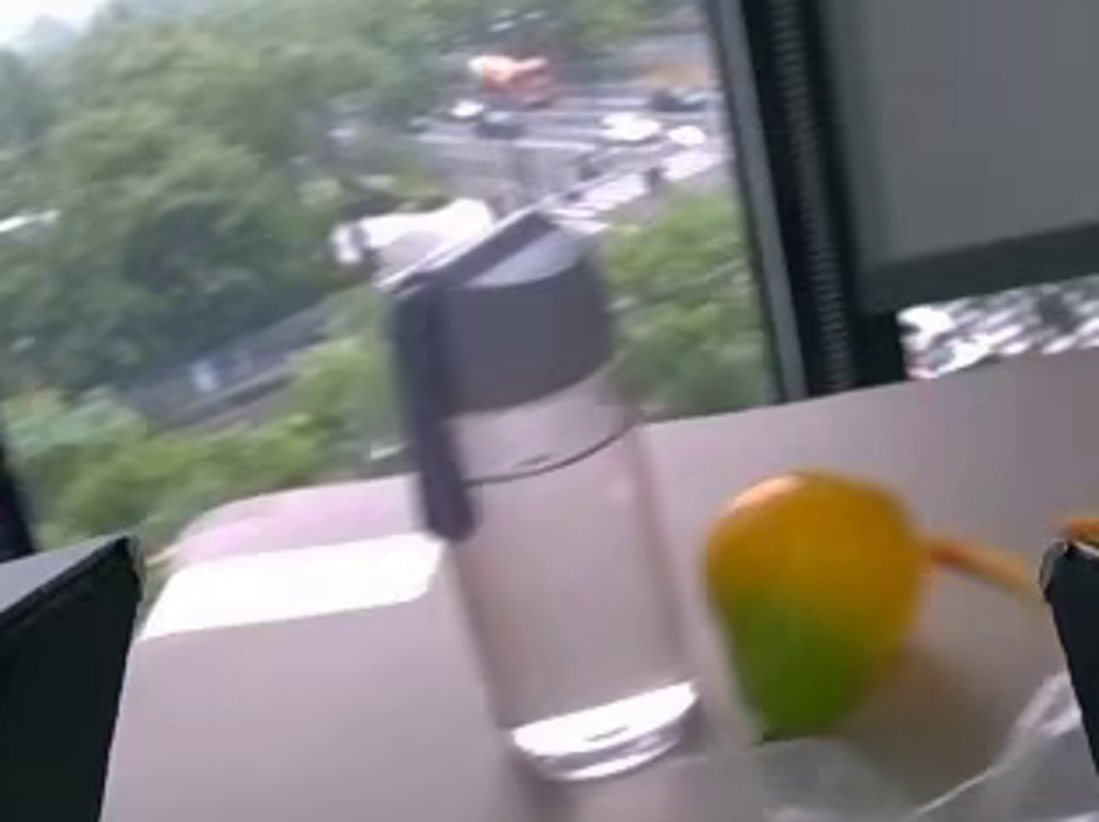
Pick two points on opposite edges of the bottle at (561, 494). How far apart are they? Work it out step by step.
True size ≈ 6.8 cm
Endpoints: (428, 527), (649, 473)
Size in the image = sqrt((649 - 428)^2 + (527 - 473)^2) = 228 px
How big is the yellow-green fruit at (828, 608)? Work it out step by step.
True size ≈ 7.3 cm
Endpoints: (785, 477), (859, 700)
Size in the image = sqrt((859 - 785)^2 + (700 - 477)^2) = 235 px
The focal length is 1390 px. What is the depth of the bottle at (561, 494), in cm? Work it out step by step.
Depth = focal length * true size / size in the image = 1390 * 6.8 / 228 = 41.5 cm
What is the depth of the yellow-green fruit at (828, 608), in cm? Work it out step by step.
Depth = focal length * true size / size in the image = 1390 * 7.3 / 235 = 43.2 cm
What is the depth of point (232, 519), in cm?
71.8
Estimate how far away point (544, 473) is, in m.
0.390
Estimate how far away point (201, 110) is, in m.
1.173
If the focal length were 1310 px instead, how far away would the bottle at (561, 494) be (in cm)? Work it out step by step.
Depth = focal length * true size / size in the image = 1310 * 6.8 / 228 = 39.1 cm
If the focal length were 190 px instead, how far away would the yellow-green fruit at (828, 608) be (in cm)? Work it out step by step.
Depth = focal length * true size / size in the image = 190 * 7.3 / 235 = 5.9 cm
